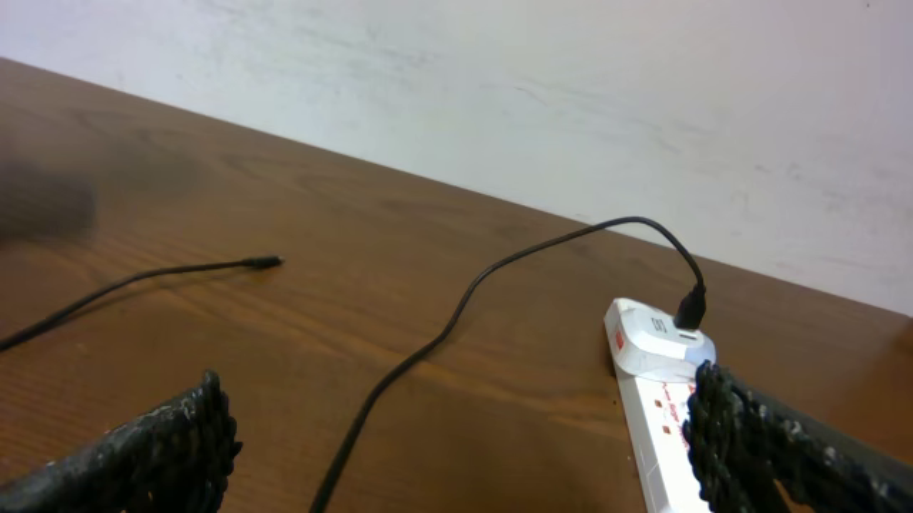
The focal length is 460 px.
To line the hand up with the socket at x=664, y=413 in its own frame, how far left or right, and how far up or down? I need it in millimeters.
right: 144 and down: 160
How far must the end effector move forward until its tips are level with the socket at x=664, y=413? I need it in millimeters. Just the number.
172
